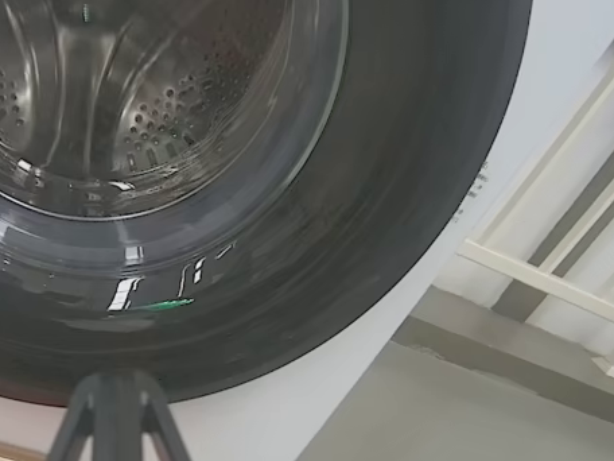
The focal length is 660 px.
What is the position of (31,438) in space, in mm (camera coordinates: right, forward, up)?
(-233, 521, -181)

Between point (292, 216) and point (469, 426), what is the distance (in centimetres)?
111.8

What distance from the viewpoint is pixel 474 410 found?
1.54 meters

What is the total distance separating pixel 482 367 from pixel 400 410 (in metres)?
0.48

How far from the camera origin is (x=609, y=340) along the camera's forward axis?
209.6 centimetres

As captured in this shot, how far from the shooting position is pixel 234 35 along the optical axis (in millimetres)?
454

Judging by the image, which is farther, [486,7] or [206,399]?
[206,399]

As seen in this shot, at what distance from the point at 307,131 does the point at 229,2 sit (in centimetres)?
9.7

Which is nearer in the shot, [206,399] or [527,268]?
[206,399]

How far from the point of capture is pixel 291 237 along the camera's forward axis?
474mm

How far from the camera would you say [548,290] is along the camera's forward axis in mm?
1922

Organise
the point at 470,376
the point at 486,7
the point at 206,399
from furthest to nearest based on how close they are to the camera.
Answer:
the point at 470,376, the point at 206,399, the point at 486,7

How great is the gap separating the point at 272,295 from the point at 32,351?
181 mm

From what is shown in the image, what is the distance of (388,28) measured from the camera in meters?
0.43

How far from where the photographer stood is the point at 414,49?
1.431 ft

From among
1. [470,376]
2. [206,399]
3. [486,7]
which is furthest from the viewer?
[470,376]

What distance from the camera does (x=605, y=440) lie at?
1.80m

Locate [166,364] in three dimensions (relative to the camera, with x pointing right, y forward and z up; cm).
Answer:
(-10.1, 47.8, -10.0)

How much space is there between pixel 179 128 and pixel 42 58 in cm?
10.7

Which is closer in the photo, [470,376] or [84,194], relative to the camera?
[84,194]

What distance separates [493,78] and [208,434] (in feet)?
1.15

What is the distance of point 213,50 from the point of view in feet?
1.50

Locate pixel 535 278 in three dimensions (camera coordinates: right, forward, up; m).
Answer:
(0.572, 1.897, -0.137)
